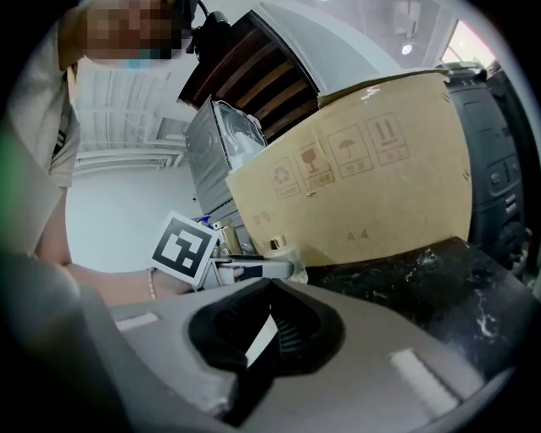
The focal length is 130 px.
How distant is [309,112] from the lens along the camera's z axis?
4.380ft

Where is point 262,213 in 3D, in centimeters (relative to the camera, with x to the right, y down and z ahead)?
(-1.9, -0.8, 29.4)

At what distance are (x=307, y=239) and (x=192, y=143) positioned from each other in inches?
45.98

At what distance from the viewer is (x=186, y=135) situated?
0.94 m

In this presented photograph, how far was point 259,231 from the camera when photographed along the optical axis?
0.32 metres

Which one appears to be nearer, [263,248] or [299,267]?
[299,267]

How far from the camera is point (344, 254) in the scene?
220 millimetres

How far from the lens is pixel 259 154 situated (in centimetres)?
24.4

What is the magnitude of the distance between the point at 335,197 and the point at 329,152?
0.07 metres

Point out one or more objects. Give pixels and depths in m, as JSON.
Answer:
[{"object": "bottle", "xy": [291, 252], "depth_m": 0.215}]

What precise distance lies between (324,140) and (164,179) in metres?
2.78

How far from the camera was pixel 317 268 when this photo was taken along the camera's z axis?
0.26m

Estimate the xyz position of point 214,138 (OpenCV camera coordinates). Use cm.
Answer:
(-37.6, -52.1, 73.6)

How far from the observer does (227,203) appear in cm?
77.4

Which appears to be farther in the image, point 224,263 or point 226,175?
point 226,175

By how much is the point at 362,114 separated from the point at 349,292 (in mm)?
258

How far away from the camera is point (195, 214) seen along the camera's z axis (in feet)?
7.46

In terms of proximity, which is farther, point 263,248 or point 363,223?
point 263,248
